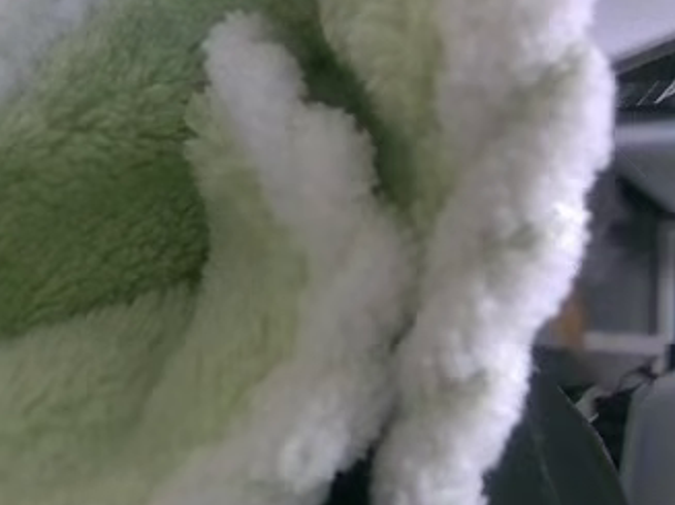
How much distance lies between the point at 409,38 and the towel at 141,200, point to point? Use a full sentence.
In the real scene, the point at 409,38 and the towel at 141,200 are separated by 31 millimetres, point to point.
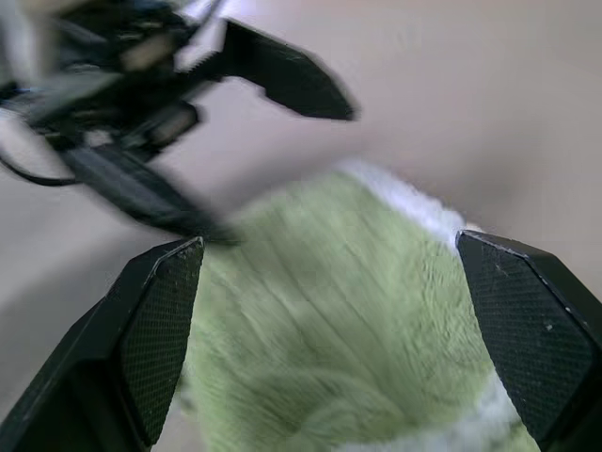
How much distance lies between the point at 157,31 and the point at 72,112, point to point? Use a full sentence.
In the real scene, the point at 157,31 and the point at 72,112 are separated by 46 millimetres, point to point.
